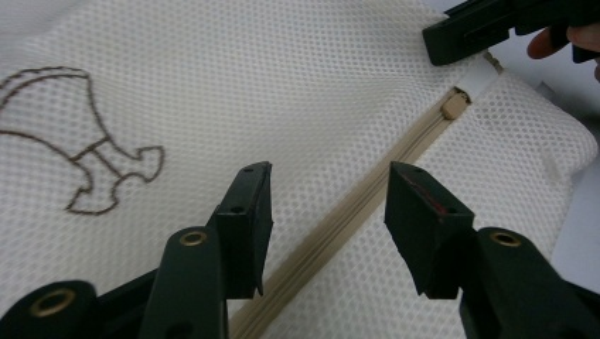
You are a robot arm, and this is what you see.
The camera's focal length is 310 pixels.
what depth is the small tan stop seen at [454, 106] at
around 0.193m
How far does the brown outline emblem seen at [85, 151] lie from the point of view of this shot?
around 0.148m
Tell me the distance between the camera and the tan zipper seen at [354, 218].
around 0.148m
